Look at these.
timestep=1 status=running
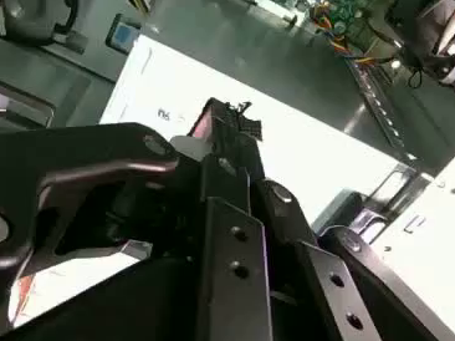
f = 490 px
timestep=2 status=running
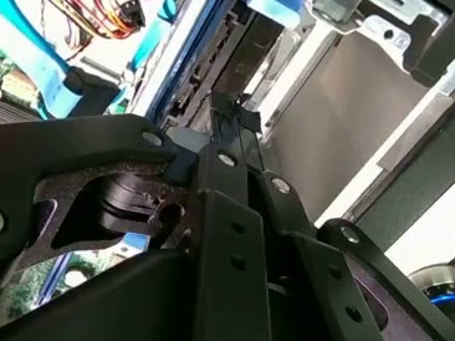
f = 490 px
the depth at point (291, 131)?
312 mm.

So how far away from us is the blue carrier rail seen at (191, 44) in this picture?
168 mm.

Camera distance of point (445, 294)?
408 mm.

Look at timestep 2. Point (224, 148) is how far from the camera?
128 mm.

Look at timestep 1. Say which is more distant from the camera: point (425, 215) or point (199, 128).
Point (425, 215).

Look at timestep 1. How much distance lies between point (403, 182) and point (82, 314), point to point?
190 mm.

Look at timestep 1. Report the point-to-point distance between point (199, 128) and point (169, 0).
116 mm.

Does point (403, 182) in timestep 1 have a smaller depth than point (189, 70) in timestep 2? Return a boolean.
False

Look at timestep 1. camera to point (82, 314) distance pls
70 mm.

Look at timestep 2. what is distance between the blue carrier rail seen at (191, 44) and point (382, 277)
98 mm.

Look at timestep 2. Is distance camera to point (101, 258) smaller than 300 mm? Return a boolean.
False

